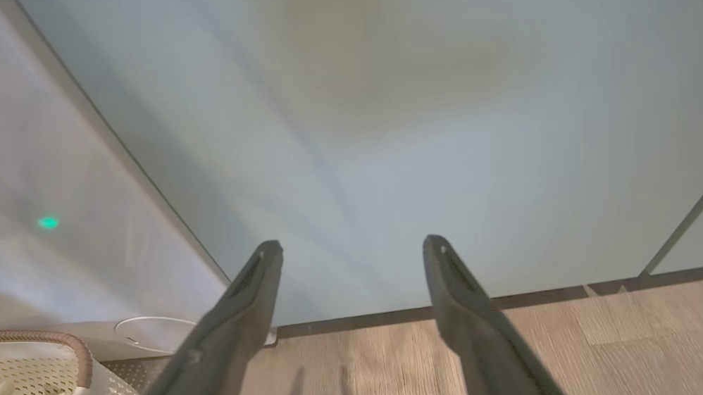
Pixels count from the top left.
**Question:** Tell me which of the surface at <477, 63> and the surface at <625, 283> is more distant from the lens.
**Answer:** the surface at <625, 283>

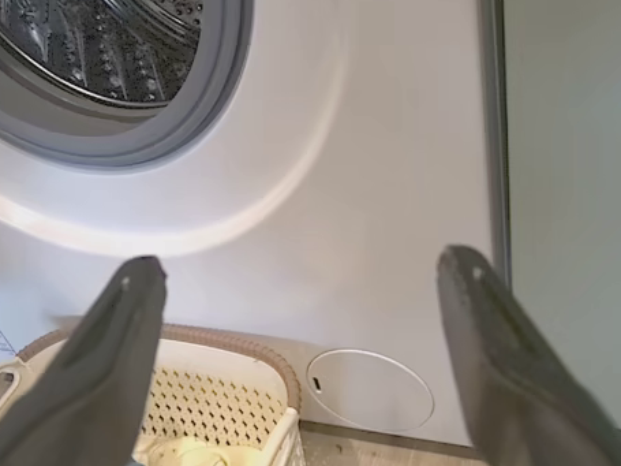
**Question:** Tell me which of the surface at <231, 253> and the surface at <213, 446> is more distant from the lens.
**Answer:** the surface at <213, 446>

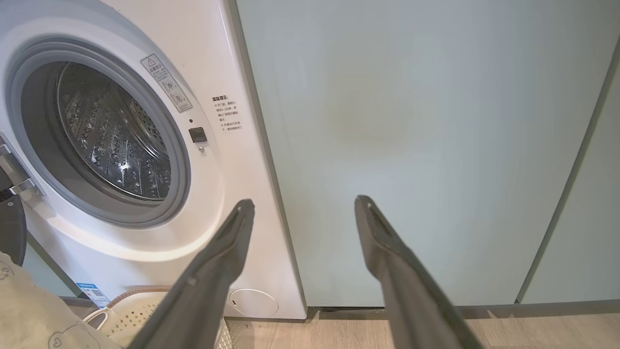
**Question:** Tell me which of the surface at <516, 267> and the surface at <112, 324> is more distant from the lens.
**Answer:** the surface at <112, 324>

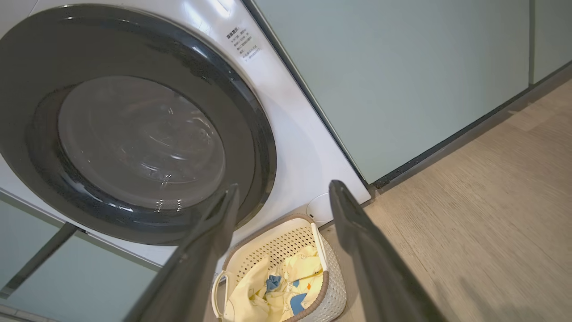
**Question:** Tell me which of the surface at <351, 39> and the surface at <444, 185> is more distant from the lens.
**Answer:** the surface at <444, 185>

